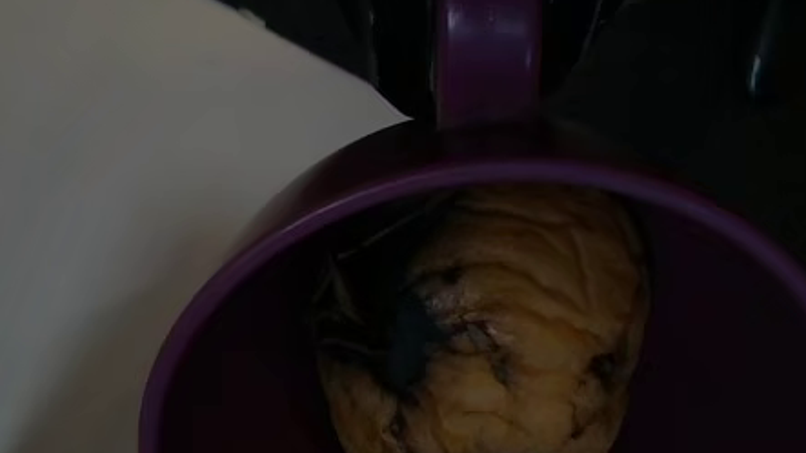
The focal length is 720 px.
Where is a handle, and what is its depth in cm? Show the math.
Location: (488, 59)
Opposite edges: (437, 12), (541, 12)
Apparent size = 541 - 437 = 104 px
Physical size ≈ 1.1 cm
Distance from the camera = focal length * physical size / apparent size = 720 * 1.1 / 104 = 7.6 cm
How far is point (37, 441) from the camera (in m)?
0.690
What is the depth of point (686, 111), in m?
0.676
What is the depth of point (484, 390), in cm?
12.5
